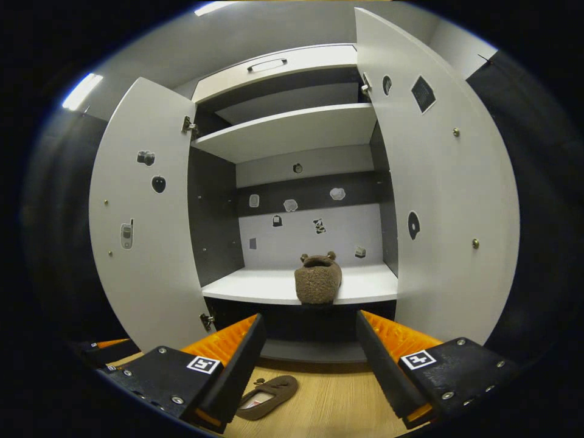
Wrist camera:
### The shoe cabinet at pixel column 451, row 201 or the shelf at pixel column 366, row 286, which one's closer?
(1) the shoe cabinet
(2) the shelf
1

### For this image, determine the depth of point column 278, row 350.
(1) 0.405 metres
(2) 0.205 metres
1

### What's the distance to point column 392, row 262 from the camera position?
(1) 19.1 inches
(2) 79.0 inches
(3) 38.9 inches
1

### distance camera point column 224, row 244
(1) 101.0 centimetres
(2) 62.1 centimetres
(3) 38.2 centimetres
2

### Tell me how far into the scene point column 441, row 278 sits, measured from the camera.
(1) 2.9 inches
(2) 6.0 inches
2

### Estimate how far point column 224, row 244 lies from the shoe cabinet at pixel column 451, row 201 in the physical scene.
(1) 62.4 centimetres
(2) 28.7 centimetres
1

